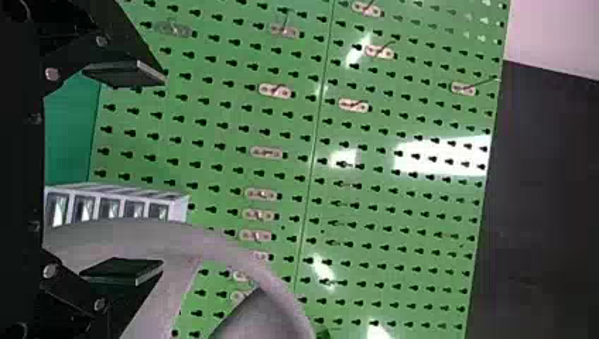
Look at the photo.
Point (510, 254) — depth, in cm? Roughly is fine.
Looks like 91 cm.
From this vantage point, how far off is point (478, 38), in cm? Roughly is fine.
Point (478, 38) sits about 81 cm away.
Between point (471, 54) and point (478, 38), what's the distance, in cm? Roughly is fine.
5 cm
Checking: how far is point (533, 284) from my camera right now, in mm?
928 mm or so.
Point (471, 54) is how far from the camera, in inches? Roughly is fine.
Roughly 32 in.
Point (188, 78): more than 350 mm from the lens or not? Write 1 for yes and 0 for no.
1
